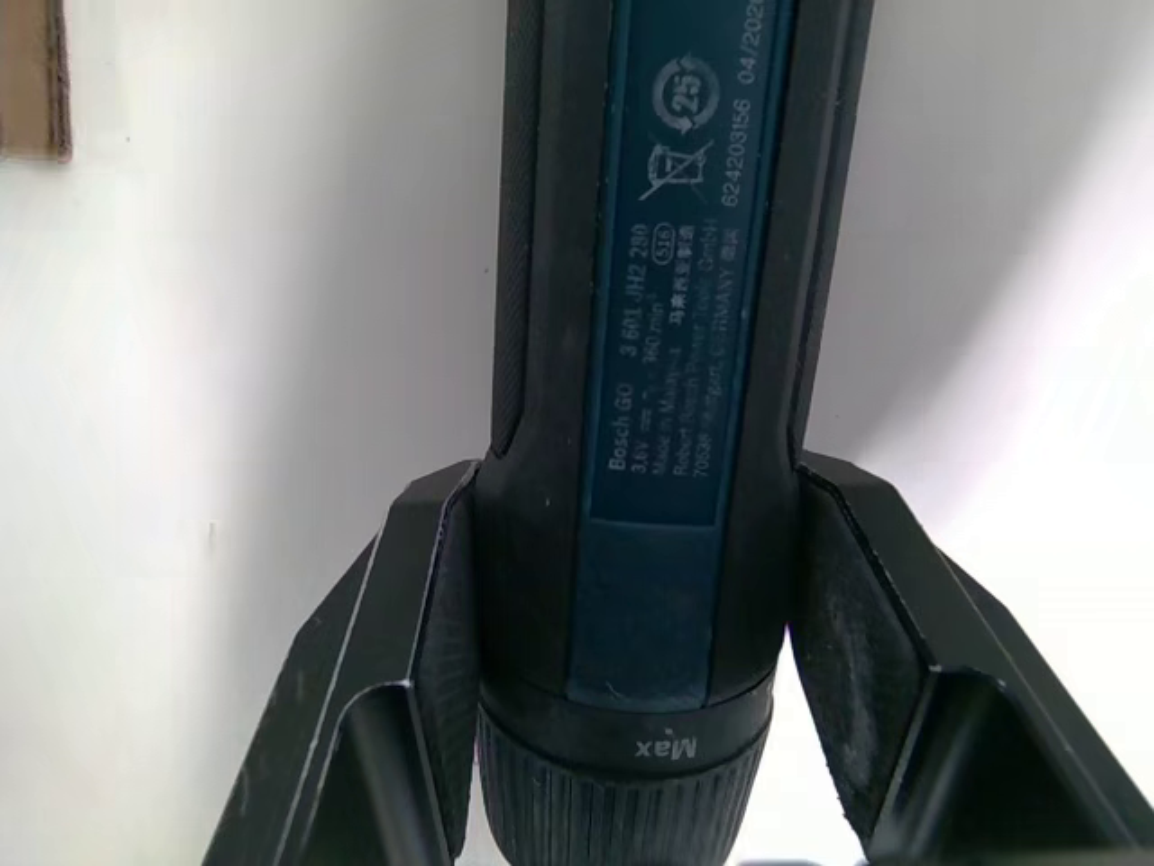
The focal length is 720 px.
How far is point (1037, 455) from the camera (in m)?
0.11
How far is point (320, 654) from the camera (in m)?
0.06
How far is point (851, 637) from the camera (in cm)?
7.0
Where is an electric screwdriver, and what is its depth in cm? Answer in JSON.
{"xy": [662, 262], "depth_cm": 6.4}
